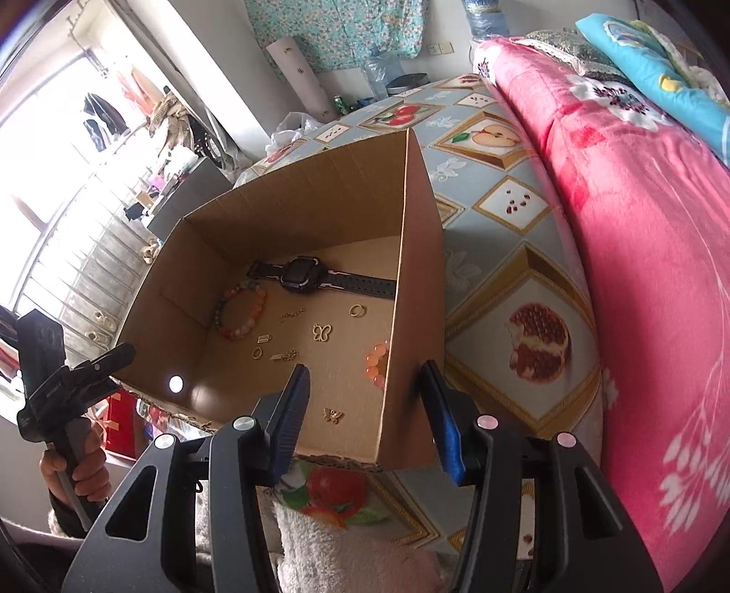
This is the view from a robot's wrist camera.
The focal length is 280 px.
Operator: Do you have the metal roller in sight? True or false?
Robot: False.
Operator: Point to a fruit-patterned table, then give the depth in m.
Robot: (502, 256), 0.219 m
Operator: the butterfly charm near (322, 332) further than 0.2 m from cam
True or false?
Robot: True.
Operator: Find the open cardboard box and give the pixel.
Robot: (415, 274)
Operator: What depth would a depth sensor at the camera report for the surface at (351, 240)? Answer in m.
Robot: Approx. 0.300 m.
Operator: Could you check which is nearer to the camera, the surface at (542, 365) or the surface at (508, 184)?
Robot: The surface at (542, 365).
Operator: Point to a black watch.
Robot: (301, 272)
